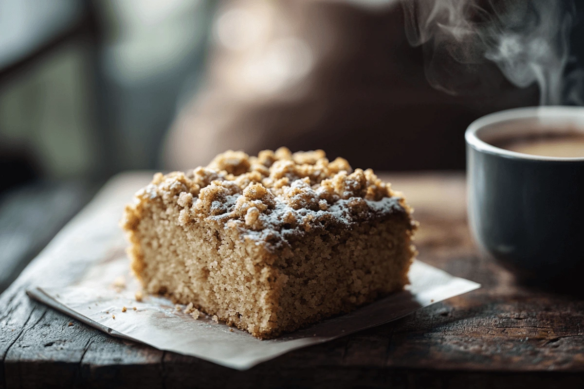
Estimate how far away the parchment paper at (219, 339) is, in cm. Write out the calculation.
Opposite edges: (31, 288), (461, 294)
Real span ≈ 22.1 cm
Span in the image = √((461 − 31)² + (294 − 288)²) = 430 px
Focal length ≈ 1330 px
Distance from the camera = focal length × real span / span in the image = 1330 × 22.1 / 430 = 68.4 cm
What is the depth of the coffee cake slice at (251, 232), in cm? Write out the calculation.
Opposite edges: (121, 224), (415, 224)
Real span ≈ 15.2 cm
Span in the image = 415 − 121 = 294 px
Distance from the camera = focal length × real span / span in the image = 1330 × 15.2 / 294 = 68.8 cm
